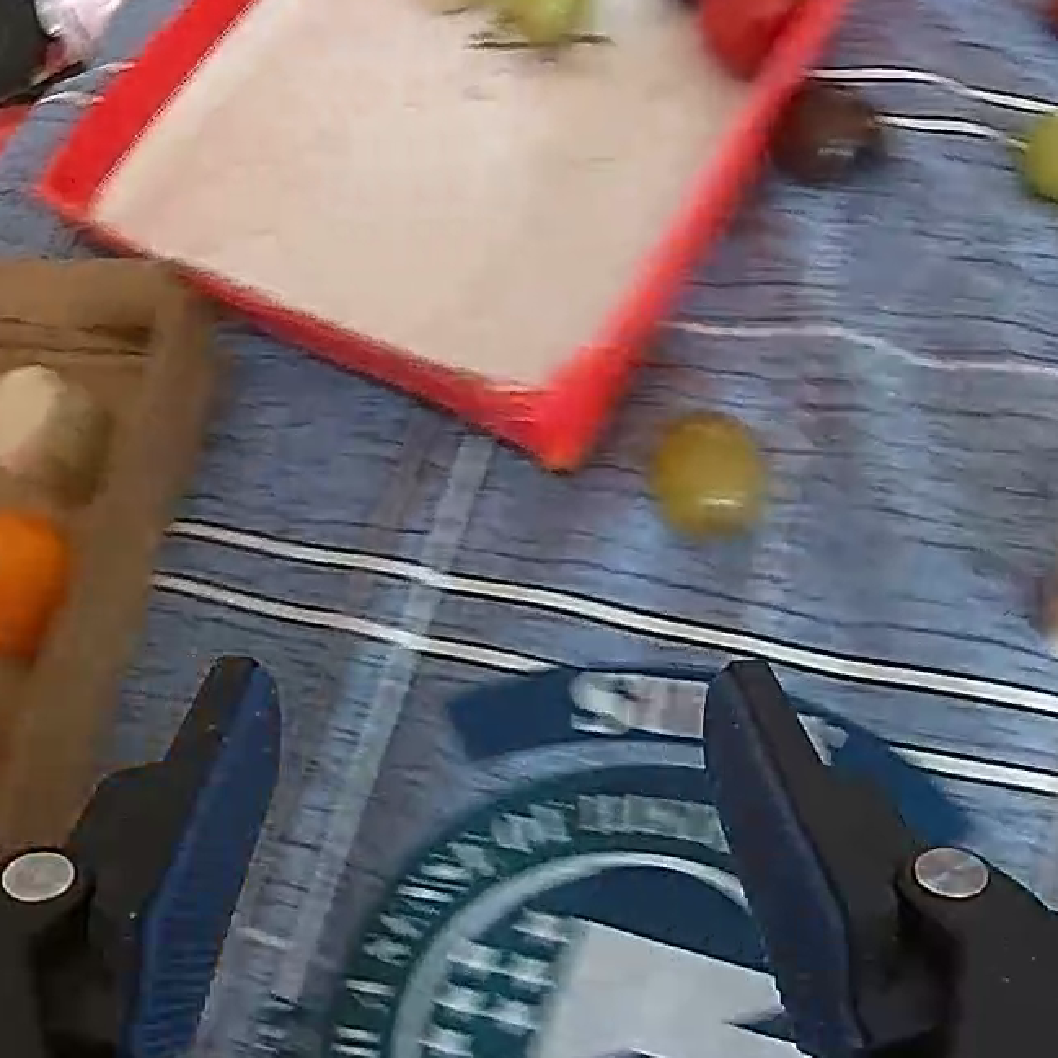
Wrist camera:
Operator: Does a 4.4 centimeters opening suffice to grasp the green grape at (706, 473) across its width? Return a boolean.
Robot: True
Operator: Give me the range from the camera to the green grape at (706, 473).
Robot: 19.1 centimeters
